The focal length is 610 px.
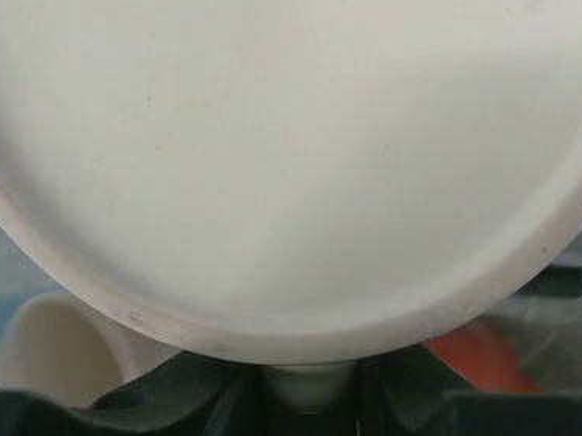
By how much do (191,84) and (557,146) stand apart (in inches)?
2.00

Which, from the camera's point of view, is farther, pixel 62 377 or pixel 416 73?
pixel 62 377

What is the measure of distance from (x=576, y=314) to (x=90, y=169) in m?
0.285

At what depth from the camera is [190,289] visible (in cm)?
8.8

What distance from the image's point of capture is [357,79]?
0.270 feet

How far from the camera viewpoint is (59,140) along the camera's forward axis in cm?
9.1

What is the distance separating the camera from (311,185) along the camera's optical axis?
8.4 centimetres

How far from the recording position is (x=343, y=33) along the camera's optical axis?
8.2 cm

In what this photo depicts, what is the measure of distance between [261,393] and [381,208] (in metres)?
0.029

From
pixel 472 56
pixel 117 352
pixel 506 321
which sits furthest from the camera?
pixel 506 321

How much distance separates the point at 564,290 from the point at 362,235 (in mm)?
263

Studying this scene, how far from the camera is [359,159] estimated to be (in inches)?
3.27

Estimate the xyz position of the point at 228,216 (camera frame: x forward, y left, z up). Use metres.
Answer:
(0.087, 0.009, 0.000)

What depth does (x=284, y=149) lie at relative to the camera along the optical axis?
85mm

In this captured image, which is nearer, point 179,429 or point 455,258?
point 179,429

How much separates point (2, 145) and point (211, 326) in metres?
0.041

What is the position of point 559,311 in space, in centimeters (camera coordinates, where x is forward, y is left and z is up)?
(31.0, -14.1, -4.9)

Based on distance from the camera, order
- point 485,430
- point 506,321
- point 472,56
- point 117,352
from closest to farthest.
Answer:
point 485,430 → point 472,56 → point 117,352 → point 506,321

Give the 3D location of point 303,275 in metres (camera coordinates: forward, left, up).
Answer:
(0.085, -0.002, -0.008)

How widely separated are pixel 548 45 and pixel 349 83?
27 mm

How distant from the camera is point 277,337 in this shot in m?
0.085

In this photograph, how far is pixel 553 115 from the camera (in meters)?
0.078
